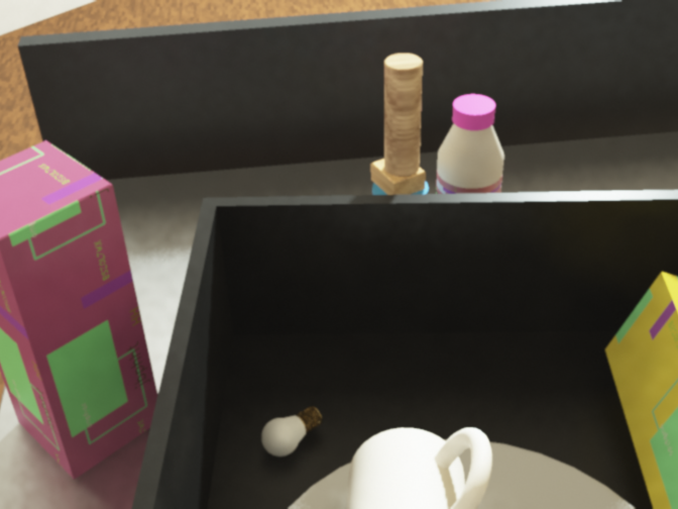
[request] Is the box located at (x=55, y=301) or is the cylinder located at (x=403, y=113) the farther one from the camera?
[reply] The cylinder is more distant.
[request] The spot at (x=159, y=332) and the spot at (x=383, y=52): which one is nearer to the camera?
[reply] The nearer one is the spot at (x=159, y=332).
[request] What's the z-distance of the spot at (x=162, y=220) from the camera? Measure in centimeters. A rough figure will do.
[reply] Depth: 81 cm.
[request] What's the depth of the bulb located at (x=289, y=431) in this frame? Measure in centimeters. A rough figure will do.
[reply] It's about 58 cm away.
[request] camera to the spot at (x=568, y=86) distance pls
Measure in centimeters. A rough figure will do.
[reply] That's 90 cm.
[request] Tell me how far into the scene the spot at (x=46, y=76) sits, measured from the camera. Measure in centimeters. A rough figure will do.
[reply] The spot at (x=46, y=76) sits about 84 cm away.
